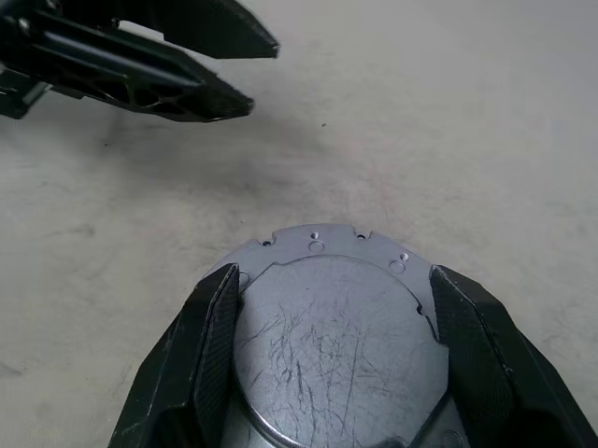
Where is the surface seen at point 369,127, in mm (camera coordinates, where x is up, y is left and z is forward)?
(49, -39, 188)

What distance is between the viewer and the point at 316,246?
11.6 centimetres

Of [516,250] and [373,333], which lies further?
[516,250]

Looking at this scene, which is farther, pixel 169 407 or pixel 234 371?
pixel 234 371

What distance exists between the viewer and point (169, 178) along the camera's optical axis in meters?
0.155

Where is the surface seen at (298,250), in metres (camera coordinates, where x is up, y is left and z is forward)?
(-0.009, -0.001, 0.114)

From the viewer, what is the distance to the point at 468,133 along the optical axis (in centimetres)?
18.8

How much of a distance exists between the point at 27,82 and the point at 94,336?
8.8 cm

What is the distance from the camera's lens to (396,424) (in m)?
0.079

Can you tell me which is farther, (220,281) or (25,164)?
(25,164)

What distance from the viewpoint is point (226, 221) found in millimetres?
145

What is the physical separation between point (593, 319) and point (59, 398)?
170 mm

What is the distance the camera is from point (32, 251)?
13.0 cm

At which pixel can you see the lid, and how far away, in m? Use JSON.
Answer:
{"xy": [326, 344], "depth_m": 0.092}

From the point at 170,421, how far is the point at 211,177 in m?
0.111

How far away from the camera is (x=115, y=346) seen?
4.33 inches

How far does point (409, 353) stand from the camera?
9.0cm

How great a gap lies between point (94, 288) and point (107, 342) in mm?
21
